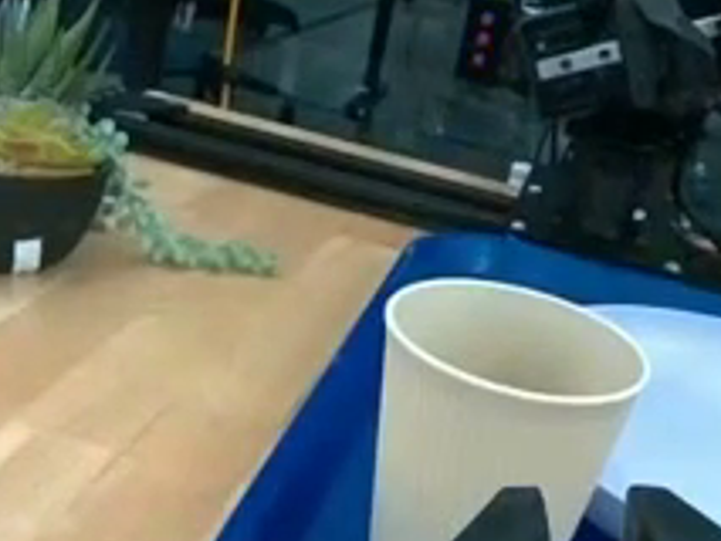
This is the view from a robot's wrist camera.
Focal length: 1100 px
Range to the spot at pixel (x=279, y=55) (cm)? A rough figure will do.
398
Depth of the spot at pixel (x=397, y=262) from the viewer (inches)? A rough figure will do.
25
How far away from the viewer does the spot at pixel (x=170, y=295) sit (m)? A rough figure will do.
0.59
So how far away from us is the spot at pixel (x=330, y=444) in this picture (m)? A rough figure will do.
0.45
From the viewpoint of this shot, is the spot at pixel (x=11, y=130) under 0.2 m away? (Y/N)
N
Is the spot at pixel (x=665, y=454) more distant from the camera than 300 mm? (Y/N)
Y
